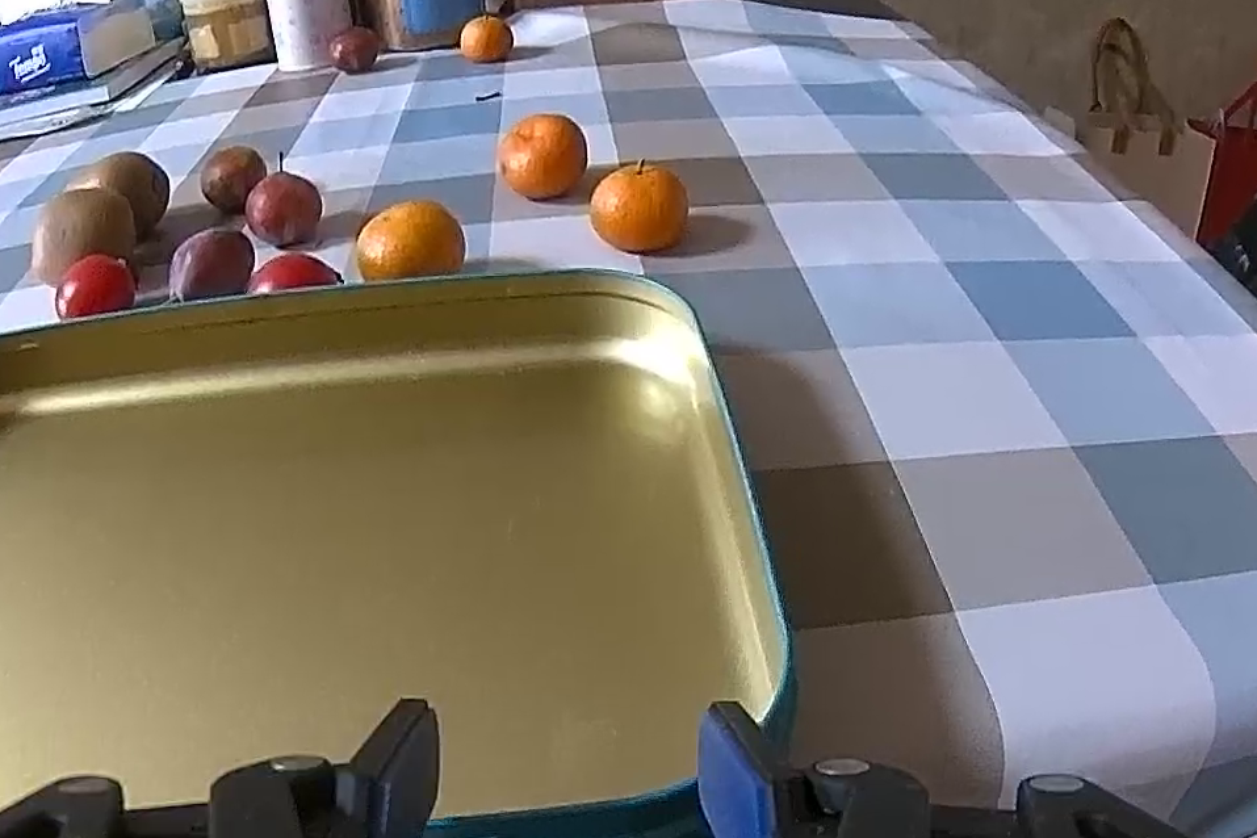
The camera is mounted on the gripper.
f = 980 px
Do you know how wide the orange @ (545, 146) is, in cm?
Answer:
4.1
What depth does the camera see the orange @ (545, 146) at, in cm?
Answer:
43.7
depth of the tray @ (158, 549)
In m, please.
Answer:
0.280
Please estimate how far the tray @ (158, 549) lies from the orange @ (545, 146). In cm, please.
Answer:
26.3
